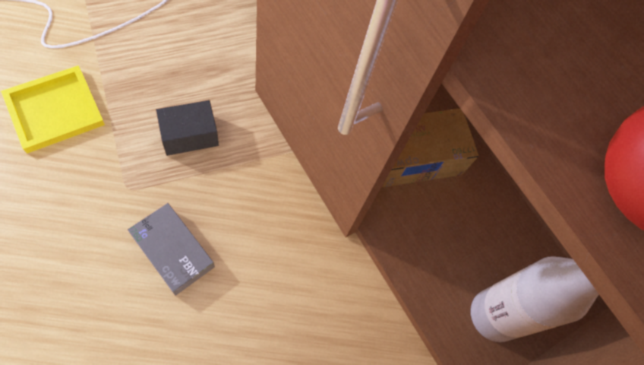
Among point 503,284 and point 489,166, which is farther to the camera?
point 489,166

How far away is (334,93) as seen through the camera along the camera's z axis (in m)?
0.480

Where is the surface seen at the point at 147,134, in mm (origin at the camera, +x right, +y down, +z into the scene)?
(-216, -60, 663)

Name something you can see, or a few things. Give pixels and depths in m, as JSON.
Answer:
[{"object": "box", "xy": [172, 249], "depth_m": 0.589}, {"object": "bottle", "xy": [533, 300], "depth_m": 0.477}]

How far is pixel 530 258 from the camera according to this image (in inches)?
25.31

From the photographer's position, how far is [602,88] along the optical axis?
350 mm

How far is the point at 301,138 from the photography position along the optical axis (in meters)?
0.620

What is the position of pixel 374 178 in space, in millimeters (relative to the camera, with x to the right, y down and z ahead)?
(47, -4, 485)

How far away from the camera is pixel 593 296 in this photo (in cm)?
44.1

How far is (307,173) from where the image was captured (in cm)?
66.2

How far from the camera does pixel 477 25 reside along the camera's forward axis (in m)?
0.358

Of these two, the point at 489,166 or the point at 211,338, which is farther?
the point at 489,166

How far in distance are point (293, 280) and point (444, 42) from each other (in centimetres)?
37.5

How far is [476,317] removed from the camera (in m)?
0.593

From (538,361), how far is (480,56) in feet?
1.243

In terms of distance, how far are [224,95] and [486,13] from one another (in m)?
0.412

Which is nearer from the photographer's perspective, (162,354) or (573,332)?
(162,354)

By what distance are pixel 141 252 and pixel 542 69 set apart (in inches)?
18.03
